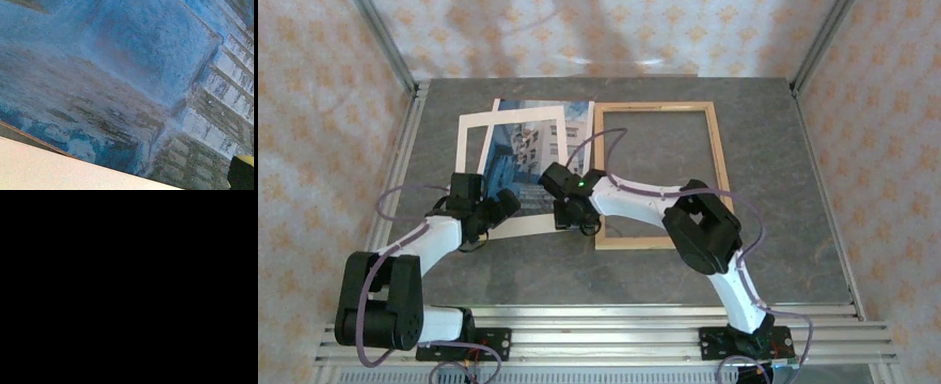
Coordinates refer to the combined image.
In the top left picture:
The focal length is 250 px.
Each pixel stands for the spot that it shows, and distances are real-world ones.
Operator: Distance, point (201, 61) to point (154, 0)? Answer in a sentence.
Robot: Point (201, 61) and point (154, 0) are 4.1 centimetres apart.
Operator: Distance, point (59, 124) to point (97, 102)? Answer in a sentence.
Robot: Point (59, 124) and point (97, 102) are 1.9 centimetres apart.
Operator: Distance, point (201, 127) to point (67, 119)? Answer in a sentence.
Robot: Point (201, 127) and point (67, 119) are 7.5 centimetres apart.
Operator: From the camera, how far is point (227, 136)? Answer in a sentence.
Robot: From the lens, point (227, 136) is about 15.0 centimetres away.
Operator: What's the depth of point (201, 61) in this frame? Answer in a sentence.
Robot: In this image, the depth of point (201, 61) is roughly 13.4 centimetres.
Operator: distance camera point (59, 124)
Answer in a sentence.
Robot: The camera sees point (59, 124) at a depth of 10.3 centimetres.
